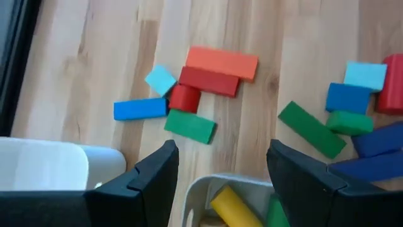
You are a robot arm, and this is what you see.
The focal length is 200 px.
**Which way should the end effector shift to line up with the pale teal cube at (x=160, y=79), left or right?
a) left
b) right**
a

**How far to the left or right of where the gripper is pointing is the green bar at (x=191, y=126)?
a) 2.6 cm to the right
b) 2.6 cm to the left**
b

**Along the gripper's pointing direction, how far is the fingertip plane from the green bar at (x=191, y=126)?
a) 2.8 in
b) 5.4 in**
b

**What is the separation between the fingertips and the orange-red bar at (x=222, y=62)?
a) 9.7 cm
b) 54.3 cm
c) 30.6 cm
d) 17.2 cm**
d

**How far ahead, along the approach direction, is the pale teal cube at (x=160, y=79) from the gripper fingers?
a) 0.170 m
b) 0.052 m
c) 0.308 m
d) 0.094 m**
a

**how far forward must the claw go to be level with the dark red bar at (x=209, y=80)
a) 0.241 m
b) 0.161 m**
b

